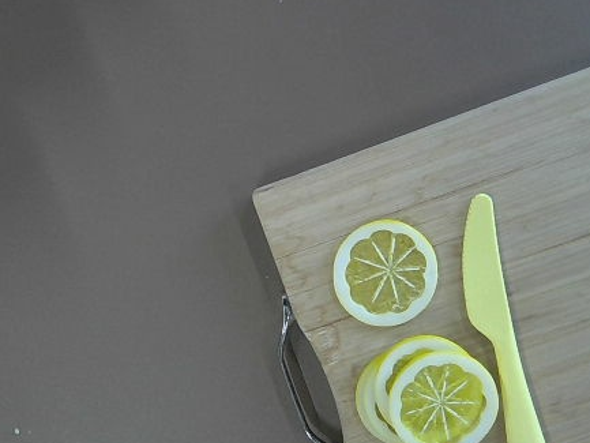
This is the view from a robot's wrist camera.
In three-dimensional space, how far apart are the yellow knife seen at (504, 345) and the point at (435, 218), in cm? 7.9 centimeters
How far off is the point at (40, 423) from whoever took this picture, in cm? 38.1 centimeters
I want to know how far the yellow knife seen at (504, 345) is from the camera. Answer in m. 0.351 meters
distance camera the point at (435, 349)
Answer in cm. 34.3 centimeters
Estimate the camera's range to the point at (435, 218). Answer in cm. 35.2 centimeters
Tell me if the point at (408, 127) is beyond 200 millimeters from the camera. yes
